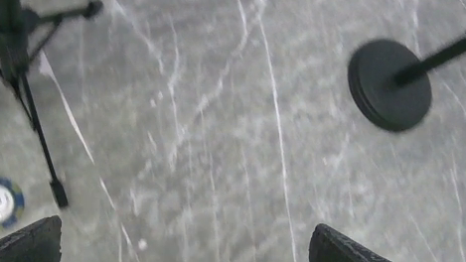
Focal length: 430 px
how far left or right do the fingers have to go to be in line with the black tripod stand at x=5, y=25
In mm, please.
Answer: left 109
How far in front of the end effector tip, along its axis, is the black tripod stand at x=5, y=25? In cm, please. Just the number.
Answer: 14.2
